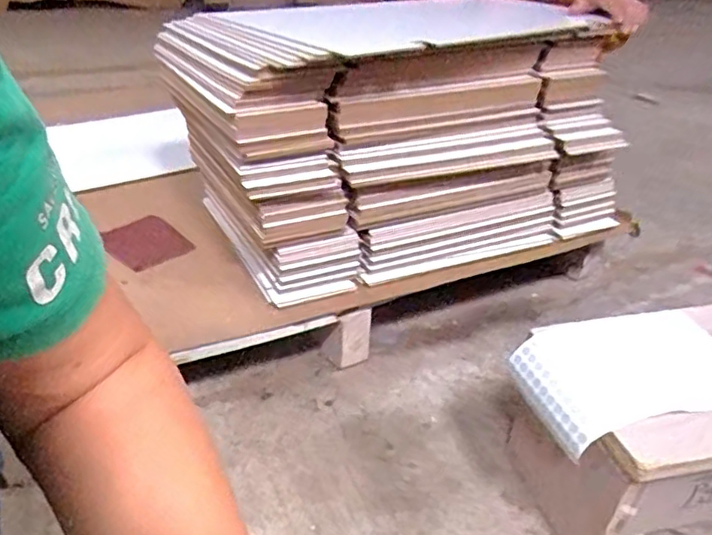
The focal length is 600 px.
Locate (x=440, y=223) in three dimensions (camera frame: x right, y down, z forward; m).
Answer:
(0.117, -0.060, 0.849)

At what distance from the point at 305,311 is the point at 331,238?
0.103 metres

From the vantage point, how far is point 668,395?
0.542 metres

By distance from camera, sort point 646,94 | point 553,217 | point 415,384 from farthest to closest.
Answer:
point 646,94 > point 553,217 > point 415,384

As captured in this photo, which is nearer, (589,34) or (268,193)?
(268,193)

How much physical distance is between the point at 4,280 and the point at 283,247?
569 mm

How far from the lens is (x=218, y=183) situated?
868mm

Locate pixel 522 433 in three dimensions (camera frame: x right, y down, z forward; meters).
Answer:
(0.201, 0.201, 0.736)

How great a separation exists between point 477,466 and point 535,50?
1.881 feet

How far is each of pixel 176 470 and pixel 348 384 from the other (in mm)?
582

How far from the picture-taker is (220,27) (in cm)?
81.4

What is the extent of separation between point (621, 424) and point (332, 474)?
0.313 metres

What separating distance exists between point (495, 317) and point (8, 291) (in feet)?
2.856

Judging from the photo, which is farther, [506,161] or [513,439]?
[506,161]

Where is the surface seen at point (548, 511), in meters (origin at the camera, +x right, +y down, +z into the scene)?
(0.206, 0.262, 0.652)

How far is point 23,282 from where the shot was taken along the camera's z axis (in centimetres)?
18.8

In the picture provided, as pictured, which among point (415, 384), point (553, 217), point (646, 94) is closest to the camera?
point (415, 384)

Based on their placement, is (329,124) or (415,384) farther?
(415,384)

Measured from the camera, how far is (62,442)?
242 mm

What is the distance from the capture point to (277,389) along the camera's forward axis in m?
0.786

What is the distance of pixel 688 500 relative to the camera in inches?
21.75

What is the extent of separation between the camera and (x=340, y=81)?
0.721 meters

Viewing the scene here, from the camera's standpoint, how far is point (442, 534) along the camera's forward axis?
2.043 ft
